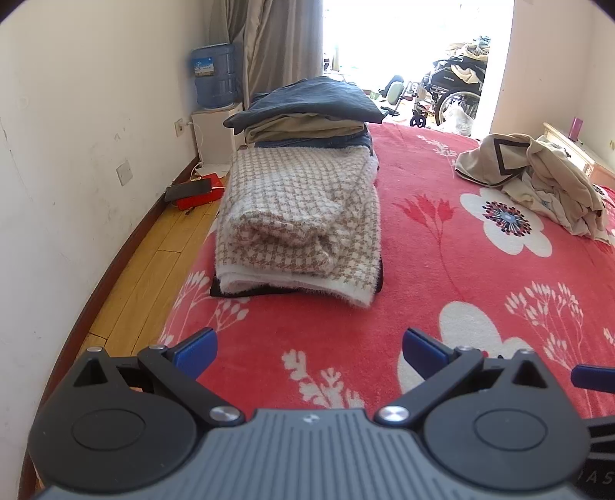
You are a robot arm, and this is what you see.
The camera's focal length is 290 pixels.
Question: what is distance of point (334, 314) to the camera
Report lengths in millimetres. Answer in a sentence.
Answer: Point (334, 314) appears at a camera distance of 342 millimetres.

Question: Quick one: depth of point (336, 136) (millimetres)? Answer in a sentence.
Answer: The camera is separated from point (336, 136) by 513 millimetres.

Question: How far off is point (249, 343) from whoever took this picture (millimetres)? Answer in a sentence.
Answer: Point (249, 343) has a depth from the camera of 313 millimetres.

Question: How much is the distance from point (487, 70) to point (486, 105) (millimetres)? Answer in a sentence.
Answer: distance from point (487, 70) to point (486, 105) is roughly 296 millimetres

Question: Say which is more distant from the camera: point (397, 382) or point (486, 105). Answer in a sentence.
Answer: Comparing point (486, 105) and point (397, 382), the more distant object is point (486, 105).

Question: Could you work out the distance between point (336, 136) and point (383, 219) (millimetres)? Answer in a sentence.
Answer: A straight line from point (336, 136) to point (383, 219) would be 187 millimetres long.

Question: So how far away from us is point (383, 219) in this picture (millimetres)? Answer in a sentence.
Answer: Point (383, 219) sits 481 millimetres from the camera.

